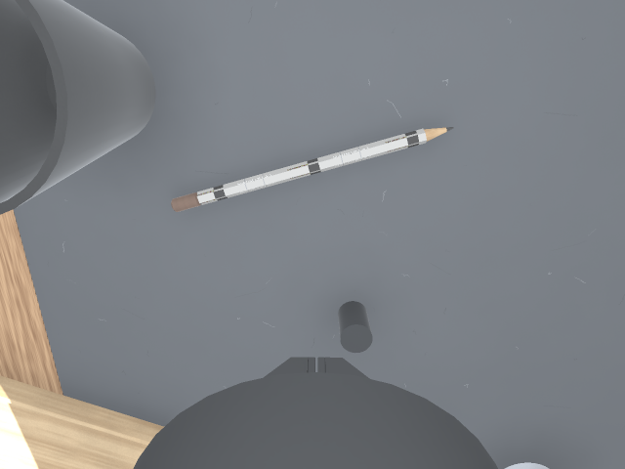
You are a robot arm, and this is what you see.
I'm trying to figure out how much farther back pixel 477,235 is than the cup at pixel 86,94. Any idea (centimetres)?
10.4
Compute the depth of pixel 459,372 in camera coordinates. (in centimetres)
26.0
In this picture, how far from the camera is the cylinder at pixel 354,327 (centimetres)?
22.2
How far does the camera sit from the pencil at pixel 307,168 (centimetres)?
21.6
